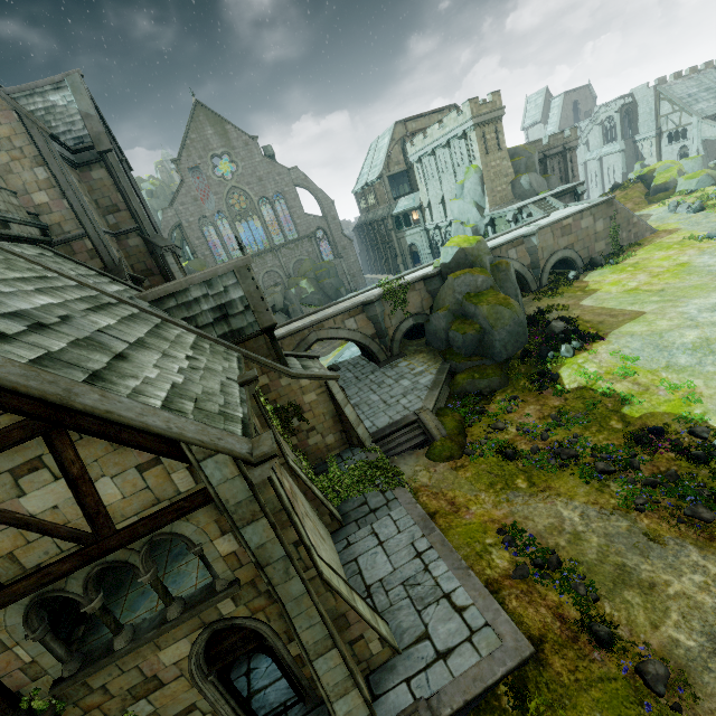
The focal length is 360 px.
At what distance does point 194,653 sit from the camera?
24.0 ft

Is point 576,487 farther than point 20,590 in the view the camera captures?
Yes

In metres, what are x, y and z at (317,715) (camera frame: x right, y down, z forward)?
(-0.97, 8.46, 8.47)

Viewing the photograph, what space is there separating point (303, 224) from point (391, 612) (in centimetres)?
5310

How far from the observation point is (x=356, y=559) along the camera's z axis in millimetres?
12000

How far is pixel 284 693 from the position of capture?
9.12 metres

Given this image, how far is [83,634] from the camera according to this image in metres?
7.79

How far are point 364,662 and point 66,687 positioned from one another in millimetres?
6079

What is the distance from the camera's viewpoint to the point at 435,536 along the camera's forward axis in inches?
468

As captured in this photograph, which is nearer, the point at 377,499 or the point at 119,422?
the point at 119,422

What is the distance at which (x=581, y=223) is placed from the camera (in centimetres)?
3002

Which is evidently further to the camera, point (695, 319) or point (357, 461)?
point (695, 319)

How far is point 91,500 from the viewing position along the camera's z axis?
19.6 feet

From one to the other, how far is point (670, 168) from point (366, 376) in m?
49.0

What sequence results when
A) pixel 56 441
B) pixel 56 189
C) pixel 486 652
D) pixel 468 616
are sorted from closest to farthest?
pixel 56 441, pixel 486 652, pixel 468 616, pixel 56 189

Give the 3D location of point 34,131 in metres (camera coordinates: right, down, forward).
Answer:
(-13.97, -9.77, 15.45)

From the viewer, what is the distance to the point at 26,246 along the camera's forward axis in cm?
1423

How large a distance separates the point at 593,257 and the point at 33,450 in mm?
35847

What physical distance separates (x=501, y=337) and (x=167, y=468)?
19.3m

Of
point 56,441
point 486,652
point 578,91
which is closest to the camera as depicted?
point 56,441

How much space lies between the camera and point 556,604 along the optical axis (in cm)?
980

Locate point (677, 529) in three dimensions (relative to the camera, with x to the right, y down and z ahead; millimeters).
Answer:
(9514, 5115, 10664)

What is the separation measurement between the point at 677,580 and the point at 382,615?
796 cm
